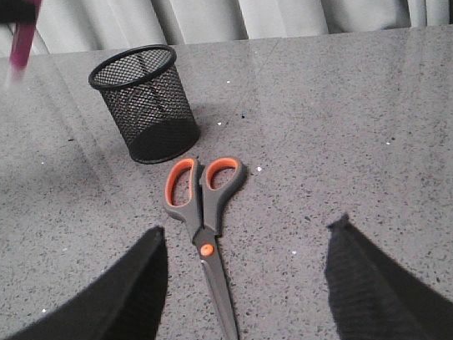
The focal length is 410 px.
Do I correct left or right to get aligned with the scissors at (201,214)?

Left, I think.

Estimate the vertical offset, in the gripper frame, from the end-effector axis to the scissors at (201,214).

You'd move 11 cm down.

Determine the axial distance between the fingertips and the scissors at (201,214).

20 cm forward.

